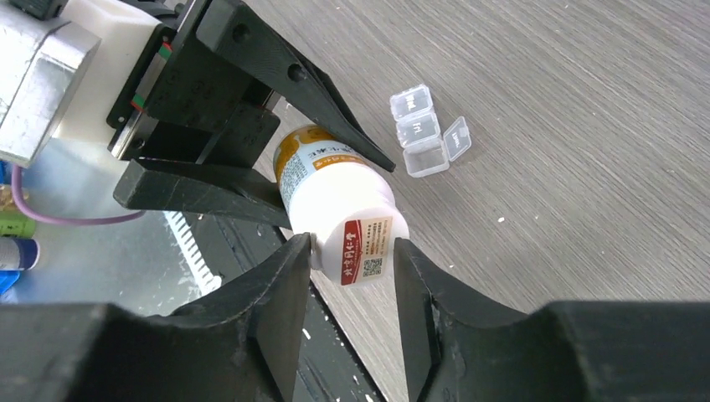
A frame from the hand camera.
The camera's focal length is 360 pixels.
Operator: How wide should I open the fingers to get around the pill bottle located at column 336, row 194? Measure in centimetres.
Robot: 5 centimetres
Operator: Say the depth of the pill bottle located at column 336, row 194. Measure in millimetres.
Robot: 156 millimetres
